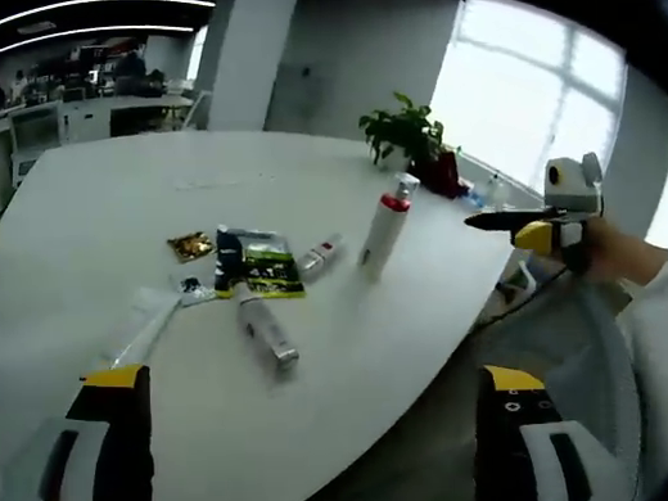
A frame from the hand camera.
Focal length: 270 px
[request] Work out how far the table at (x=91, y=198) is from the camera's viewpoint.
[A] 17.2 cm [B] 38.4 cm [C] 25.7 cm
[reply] [B] 38.4 cm
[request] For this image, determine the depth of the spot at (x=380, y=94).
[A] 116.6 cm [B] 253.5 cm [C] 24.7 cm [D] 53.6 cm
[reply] [B] 253.5 cm
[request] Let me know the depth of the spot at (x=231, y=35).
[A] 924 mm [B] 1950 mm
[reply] [B] 1950 mm
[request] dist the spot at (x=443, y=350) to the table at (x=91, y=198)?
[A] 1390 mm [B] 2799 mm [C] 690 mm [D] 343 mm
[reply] [C] 690 mm
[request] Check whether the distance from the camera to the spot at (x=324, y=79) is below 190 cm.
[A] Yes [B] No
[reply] [B] No
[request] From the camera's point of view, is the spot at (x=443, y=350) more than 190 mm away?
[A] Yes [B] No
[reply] [A] Yes
